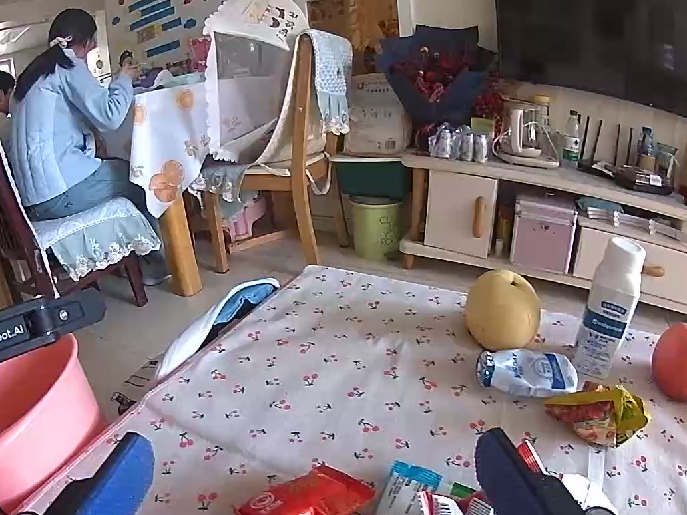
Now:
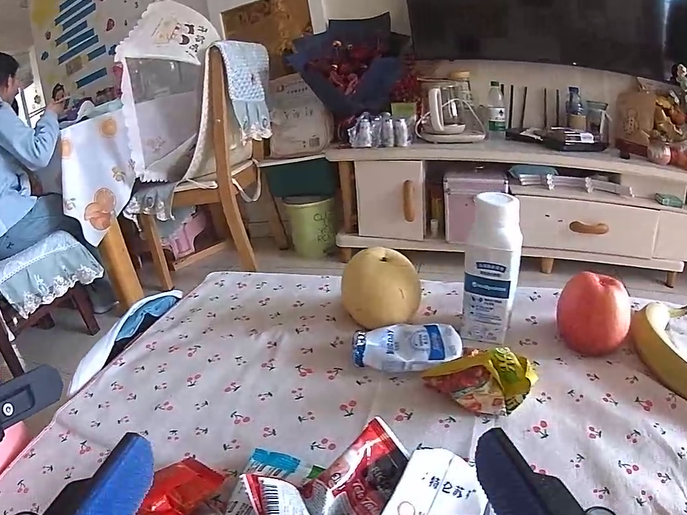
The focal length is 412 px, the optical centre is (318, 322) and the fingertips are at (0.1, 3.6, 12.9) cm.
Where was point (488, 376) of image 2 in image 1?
[612, 411]
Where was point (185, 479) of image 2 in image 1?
[331, 490]
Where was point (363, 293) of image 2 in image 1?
[490, 314]
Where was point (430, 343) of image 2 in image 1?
[551, 371]
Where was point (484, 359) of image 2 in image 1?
[615, 396]
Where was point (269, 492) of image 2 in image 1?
[443, 510]
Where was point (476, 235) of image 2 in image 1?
[605, 276]
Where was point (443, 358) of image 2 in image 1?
[564, 388]
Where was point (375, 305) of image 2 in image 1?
[500, 328]
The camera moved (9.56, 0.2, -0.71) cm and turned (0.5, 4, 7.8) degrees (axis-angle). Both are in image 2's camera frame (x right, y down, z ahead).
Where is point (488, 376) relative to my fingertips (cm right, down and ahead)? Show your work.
Same point in image 1: (612, 411)
Lens distortion: too large to triangulate
Depth ~ 27.3 cm
Right of the camera ~ 12.2 cm
Down from the camera ~ 3.8 cm
From the fingertips = (right, down, depth) - fingertips = (12.2, 3.8, 27.3) - (0.1, 3.6, 12.9) = (12.1, 0.2, 14.4) cm
Between the fingers? no
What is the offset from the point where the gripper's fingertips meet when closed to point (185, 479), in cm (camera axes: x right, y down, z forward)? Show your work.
Same point in image 1: (331, 490)
Lens distortion: too large to triangulate
Depth ~ 25.2 cm
Right of the camera ~ -8.9 cm
Down from the camera ~ 10.6 cm
From the fingertips = (right, down, depth) - fingertips = (-8.9, 10.6, 25.2) - (0.1, 3.6, 12.9) = (-9.0, 7.0, 12.3) cm
Between the fingers? no
